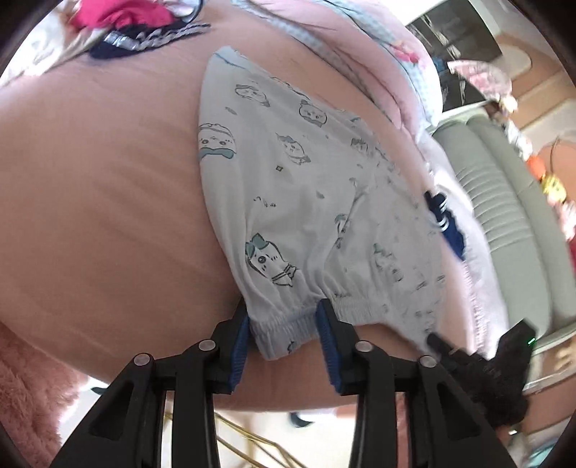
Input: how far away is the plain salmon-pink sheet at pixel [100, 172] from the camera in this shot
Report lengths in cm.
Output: 9.7
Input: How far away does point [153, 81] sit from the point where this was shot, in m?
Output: 0.141
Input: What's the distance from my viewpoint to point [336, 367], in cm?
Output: 7.3
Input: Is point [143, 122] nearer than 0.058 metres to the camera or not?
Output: No.
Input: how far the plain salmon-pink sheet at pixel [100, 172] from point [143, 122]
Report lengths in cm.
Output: 5.7
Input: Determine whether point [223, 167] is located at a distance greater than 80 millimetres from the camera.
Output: Yes.
